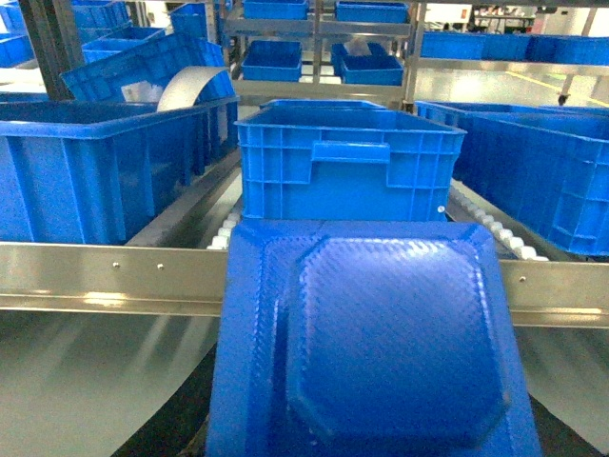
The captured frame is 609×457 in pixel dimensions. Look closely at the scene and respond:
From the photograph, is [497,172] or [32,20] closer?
[497,172]

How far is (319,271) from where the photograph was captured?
0.222 ft

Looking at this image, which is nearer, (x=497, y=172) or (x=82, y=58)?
(x=497, y=172)

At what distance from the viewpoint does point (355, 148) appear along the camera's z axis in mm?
505

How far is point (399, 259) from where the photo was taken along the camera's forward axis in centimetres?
6.8

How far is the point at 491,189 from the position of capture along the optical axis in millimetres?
769

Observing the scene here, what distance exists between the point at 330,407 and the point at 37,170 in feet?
1.705

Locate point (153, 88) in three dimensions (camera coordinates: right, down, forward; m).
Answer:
(-0.372, -0.352, 0.892)

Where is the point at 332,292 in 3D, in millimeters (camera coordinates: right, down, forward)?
(3, 9, 67)

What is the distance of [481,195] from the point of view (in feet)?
2.656

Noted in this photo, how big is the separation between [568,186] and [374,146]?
0.950ft

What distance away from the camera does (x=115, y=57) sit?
86.5 cm

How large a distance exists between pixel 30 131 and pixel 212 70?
19.67 inches

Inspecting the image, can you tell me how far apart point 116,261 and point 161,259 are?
0.189ft

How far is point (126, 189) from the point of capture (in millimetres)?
524

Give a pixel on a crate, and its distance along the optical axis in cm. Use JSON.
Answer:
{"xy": [346, 162], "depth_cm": 52.6}

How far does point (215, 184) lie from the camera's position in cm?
80.4

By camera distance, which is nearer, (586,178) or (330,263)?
(330,263)
